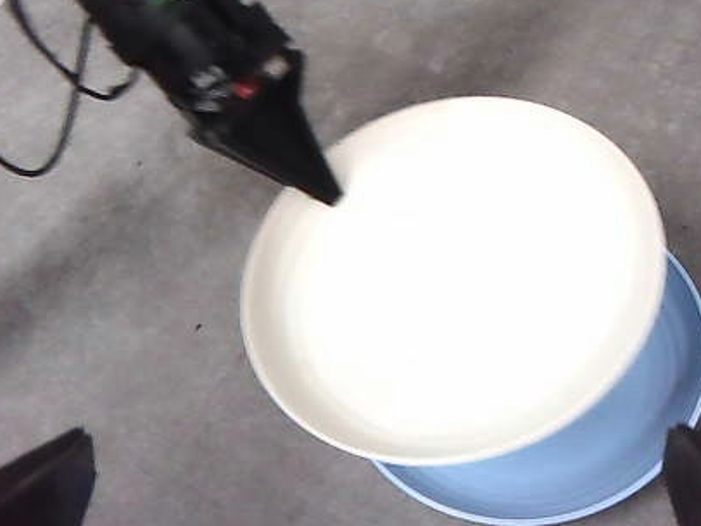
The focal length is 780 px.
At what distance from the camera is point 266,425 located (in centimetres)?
46.3

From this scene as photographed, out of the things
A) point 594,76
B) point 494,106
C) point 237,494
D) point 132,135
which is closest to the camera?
point 494,106

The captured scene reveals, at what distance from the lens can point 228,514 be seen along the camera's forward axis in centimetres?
43.8

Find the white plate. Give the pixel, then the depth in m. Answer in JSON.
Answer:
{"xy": [460, 276], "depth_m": 0.377}

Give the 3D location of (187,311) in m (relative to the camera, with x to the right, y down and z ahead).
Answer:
(-0.109, 0.033, 0.527)

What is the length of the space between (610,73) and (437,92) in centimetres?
12.3

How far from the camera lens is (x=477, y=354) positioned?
1.166 ft

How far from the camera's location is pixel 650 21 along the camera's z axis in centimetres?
55.9

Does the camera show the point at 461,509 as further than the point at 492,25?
No

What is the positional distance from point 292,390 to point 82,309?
25.4 centimetres

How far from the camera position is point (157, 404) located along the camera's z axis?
493 millimetres

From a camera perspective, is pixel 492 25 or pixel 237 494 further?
pixel 492 25

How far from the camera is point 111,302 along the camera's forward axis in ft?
1.811

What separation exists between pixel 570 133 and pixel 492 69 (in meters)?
0.229

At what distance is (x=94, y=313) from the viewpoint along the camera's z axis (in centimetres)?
55.0

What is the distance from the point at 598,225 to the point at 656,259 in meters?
0.034

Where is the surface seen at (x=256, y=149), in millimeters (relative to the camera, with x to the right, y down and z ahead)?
(-44, -54, 367)

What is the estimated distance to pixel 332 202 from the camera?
0.403m

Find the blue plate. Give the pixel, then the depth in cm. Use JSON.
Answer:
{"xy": [624, 449], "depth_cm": 39.0}
